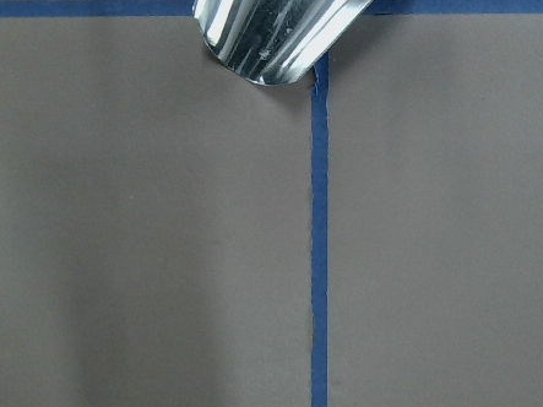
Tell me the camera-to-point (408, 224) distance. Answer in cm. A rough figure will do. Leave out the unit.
33
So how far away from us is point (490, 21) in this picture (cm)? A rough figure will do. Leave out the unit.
32
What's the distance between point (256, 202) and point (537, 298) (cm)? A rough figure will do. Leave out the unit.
18
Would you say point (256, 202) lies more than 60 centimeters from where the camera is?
Nope
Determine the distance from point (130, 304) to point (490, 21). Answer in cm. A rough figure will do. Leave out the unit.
27
